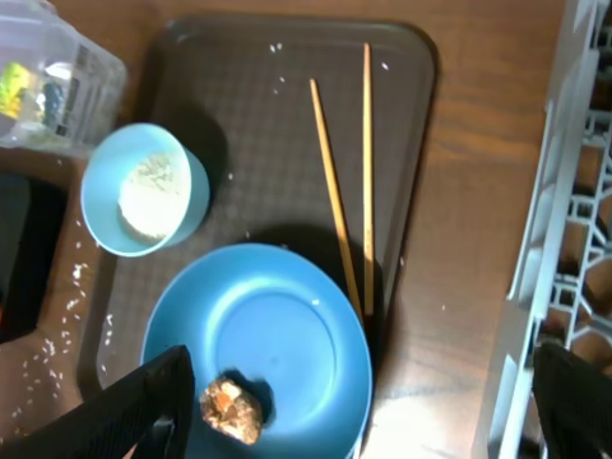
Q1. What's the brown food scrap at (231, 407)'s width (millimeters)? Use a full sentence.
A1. Side to side, the width of the brown food scrap at (231, 407) is about 39 mm.

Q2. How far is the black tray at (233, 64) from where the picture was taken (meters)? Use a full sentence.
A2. From the viewpoint of this photo, the black tray at (233, 64) is 0.408 m away.

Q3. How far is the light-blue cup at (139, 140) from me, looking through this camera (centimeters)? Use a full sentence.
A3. The range from the camera to the light-blue cup at (139, 140) is 39.3 cm.

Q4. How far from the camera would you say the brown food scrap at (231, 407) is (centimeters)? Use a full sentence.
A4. From where the picture was taken, the brown food scrap at (231, 407) is about 35.1 cm away.

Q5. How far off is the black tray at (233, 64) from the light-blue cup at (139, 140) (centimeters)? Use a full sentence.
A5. The actual distance between the light-blue cup at (139, 140) and the black tray at (233, 64) is close to 11.7 cm.

